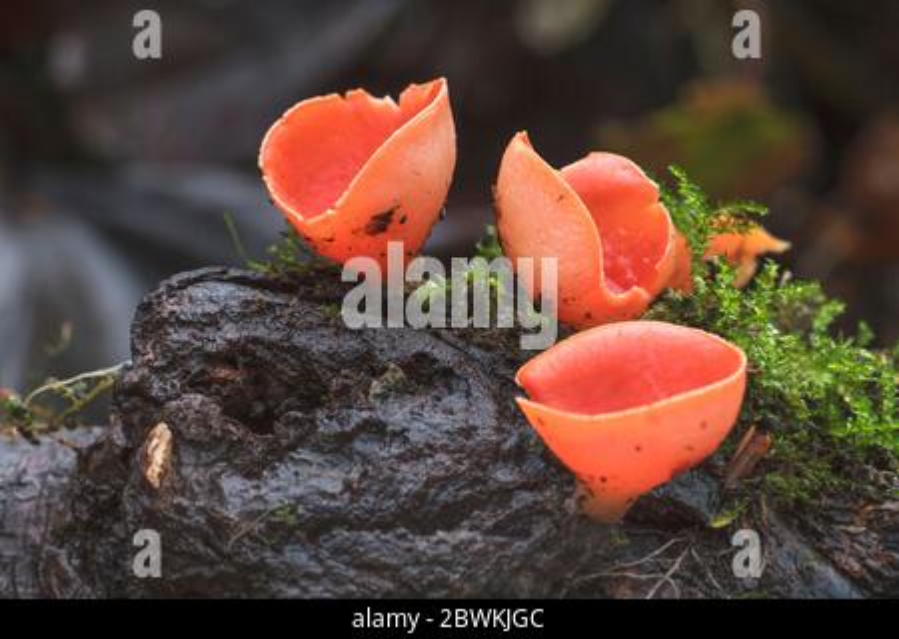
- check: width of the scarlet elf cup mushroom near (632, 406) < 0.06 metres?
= Yes
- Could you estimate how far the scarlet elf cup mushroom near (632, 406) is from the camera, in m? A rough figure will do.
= 0.30
